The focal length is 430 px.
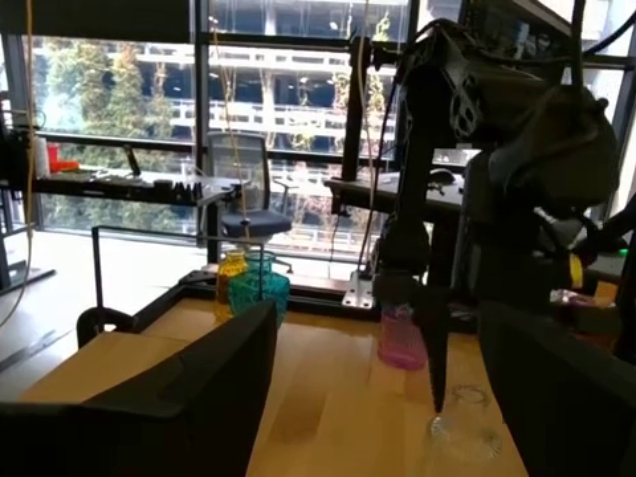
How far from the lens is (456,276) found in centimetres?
32.9

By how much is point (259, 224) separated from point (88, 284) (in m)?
1.167

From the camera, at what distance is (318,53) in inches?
124.64

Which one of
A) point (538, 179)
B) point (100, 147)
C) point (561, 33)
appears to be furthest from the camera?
point (100, 147)

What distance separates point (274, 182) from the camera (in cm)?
341.0

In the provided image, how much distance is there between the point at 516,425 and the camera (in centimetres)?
8.6

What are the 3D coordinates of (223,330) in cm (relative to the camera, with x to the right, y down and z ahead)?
(-1.9, 1.8, 8.6)

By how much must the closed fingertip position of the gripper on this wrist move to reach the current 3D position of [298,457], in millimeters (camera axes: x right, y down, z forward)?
(-33, 192, 304)

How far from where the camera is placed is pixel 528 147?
25.7 centimetres

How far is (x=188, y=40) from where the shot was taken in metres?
3.178

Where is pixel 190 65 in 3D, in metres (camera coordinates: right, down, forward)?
(-0.959, -1.301, 3.274)

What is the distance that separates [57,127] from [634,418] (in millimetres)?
4111

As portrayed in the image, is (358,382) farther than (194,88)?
No

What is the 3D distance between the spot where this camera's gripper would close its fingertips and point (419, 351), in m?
0.498

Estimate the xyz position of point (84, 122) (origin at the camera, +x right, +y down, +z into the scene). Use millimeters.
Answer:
(-1836, -911, 3442)

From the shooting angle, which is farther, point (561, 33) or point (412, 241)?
point (561, 33)

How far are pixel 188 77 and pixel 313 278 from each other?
2.943 m

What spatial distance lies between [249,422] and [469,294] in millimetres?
259

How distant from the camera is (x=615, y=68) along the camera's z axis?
9.922 ft

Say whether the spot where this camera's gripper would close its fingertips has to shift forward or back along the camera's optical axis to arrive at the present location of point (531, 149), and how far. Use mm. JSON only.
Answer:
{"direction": "forward", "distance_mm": 146}

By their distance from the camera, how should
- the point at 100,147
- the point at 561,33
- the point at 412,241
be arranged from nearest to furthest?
the point at 412,241 < the point at 561,33 < the point at 100,147

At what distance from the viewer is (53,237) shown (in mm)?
3557

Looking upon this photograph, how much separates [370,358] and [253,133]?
2954 millimetres

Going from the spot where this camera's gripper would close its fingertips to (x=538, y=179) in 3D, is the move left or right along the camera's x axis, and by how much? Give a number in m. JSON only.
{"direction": "right", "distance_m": 0.119}

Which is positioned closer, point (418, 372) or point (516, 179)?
point (516, 179)

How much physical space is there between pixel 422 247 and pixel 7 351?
7.206 feet

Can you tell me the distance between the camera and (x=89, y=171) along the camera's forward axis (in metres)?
2.277
